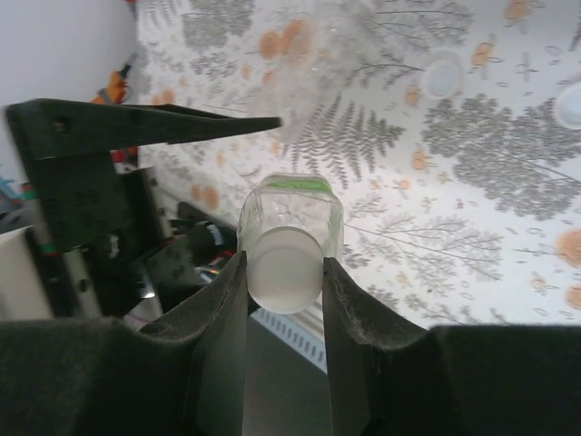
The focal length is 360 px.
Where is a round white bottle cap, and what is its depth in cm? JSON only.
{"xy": [567, 104], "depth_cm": 25.0}
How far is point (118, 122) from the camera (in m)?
0.156
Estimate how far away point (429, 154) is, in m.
0.323
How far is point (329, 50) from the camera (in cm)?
37.1
